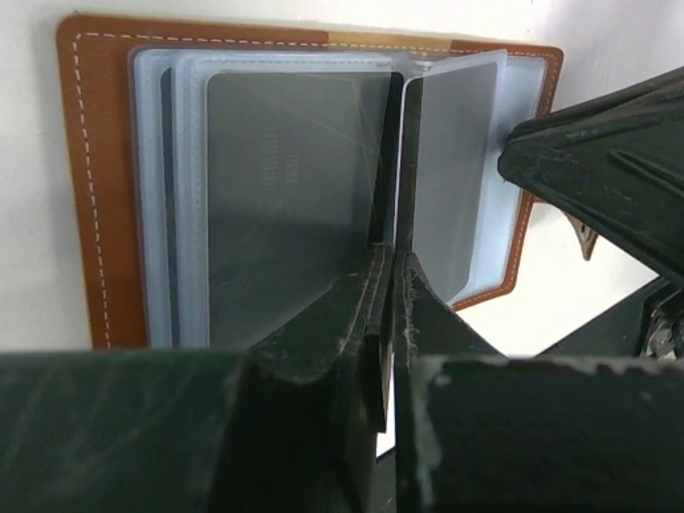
Q: How far in the gripper's pointing direction does the card holder located at x=97, y=45 lie beyond the fingertips? Tell me briefly.
A: Estimated 7 millimetres.
Q: Check: the card holder located at x=97, y=45 lies to the left of the end effector? Reply YES or NO.
A: YES
